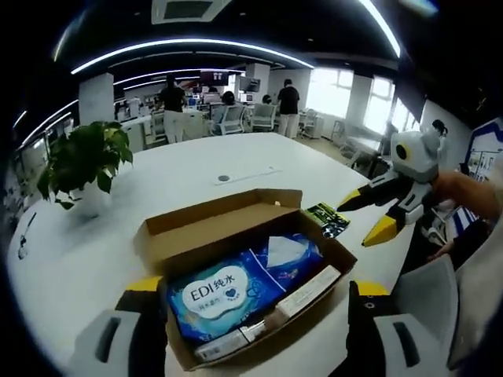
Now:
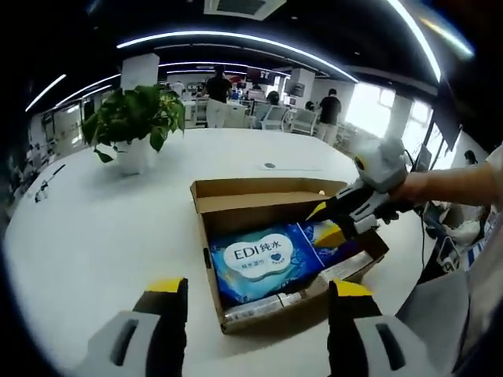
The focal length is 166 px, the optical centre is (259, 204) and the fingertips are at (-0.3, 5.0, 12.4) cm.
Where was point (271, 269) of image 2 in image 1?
[227, 307]
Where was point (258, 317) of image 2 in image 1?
[225, 353]
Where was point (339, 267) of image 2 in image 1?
[302, 290]
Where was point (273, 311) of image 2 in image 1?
[238, 346]
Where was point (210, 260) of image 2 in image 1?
[167, 310]
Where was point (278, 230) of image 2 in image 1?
[231, 262]
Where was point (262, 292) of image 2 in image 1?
[224, 329]
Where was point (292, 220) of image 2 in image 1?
[245, 247]
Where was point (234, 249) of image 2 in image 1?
[191, 289]
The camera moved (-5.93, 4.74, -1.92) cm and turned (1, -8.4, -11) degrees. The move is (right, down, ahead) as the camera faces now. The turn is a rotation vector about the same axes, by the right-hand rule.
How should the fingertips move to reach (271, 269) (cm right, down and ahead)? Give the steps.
In image 1: (227, 307)
Lens distortion: too large to triangulate
Estimated depth ≈ 22.2 cm
Right of the camera ≈ 1.7 cm
Down from the camera ≈ 9.3 cm
Offset = (right, down, depth) - fingertips = (1.7, 9.3, 22.2) - (-0.3, 5.0, 12.4) = (2.0, 4.3, 9.8) cm
If I closed now, would that point be between the fingertips? no
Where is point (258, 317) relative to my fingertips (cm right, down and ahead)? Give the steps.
In image 1: (225, 353)
Lens distortion: too large to triangulate
Estimated depth ≈ 13.7 cm
Right of the camera ≈ 0.0 cm
Down from the camera ≈ 11.2 cm
Offset = (right, down, depth) - fingertips = (0.0, 11.2, 13.7) - (-0.3, 5.0, 12.4) = (0.3, 6.2, 1.3) cm
If I closed now, would that point be between the fingertips? no
